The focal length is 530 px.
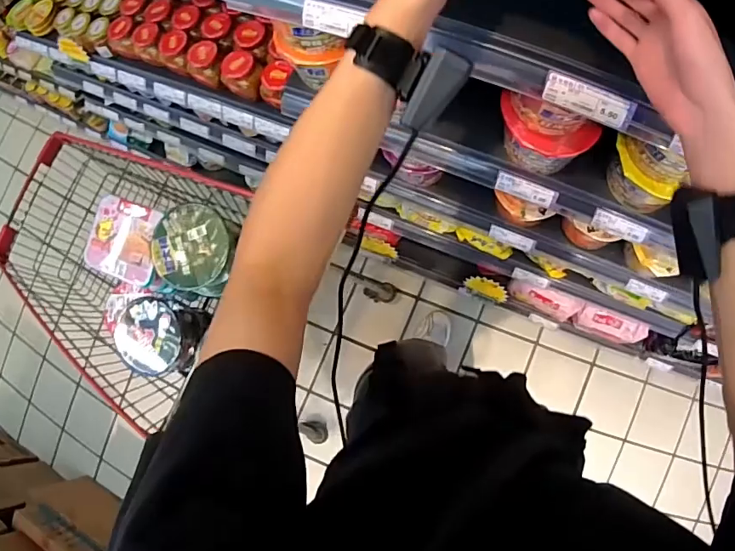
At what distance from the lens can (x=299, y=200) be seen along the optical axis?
368mm

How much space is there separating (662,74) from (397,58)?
209 mm

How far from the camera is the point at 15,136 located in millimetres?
1999

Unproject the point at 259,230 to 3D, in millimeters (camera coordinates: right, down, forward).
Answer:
(-79, -32, 377)

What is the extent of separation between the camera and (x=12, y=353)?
1.809m

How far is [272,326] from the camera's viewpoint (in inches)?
14.64

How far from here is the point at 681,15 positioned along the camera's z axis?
277mm

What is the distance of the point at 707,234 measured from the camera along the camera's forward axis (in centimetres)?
30.7

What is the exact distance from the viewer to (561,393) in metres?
1.605

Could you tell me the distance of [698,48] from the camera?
0.915 feet

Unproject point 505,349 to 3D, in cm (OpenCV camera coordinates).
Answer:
(44.2, 24.5, 165.9)

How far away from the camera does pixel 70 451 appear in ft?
5.448

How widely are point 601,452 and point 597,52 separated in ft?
4.967

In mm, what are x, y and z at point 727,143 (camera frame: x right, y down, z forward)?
(247, -83, 292)
